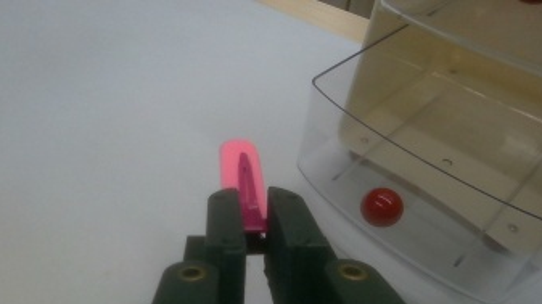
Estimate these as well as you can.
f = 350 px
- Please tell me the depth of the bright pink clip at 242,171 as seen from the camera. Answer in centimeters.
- 12.9 centimeters
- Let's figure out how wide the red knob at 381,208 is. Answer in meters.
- 0.017 meters
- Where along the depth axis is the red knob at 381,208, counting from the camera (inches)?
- 5.8 inches
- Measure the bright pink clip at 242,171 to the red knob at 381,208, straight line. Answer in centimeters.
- 6.5 centimeters
